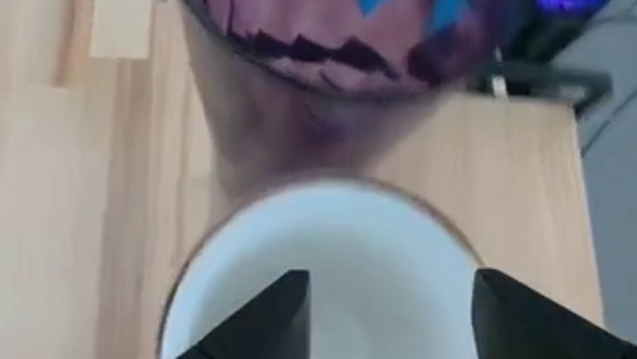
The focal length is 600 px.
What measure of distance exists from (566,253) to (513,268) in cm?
3.1

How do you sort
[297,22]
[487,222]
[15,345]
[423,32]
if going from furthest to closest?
[15,345]
[487,222]
[297,22]
[423,32]

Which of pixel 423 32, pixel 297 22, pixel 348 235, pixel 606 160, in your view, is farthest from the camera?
pixel 606 160

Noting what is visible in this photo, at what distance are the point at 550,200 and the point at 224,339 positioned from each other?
0.269 m

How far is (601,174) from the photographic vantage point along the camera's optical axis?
1439 mm

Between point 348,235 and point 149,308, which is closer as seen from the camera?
point 348,235

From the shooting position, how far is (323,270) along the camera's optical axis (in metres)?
0.159

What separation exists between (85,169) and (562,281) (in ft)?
1.042

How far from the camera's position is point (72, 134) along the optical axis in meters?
0.427

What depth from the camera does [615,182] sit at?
1441 mm

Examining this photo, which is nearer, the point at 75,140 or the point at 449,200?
the point at 449,200

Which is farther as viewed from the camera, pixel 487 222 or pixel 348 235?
pixel 487 222

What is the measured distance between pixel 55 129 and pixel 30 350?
0.151 m

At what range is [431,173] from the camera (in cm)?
30.3

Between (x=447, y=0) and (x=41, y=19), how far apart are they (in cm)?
37.4

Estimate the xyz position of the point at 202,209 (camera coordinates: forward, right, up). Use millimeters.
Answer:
(427, -82, -22)

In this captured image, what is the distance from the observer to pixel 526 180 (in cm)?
31.0

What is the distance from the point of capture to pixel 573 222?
1.003 feet

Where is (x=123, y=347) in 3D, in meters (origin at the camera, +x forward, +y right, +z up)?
(0.388, -0.126, -0.109)

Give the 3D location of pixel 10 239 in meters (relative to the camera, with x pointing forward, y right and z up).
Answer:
(0.397, -0.202, -0.039)

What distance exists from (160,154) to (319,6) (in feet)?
0.850

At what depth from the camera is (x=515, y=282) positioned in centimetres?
9.8

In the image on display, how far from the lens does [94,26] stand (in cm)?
45.9
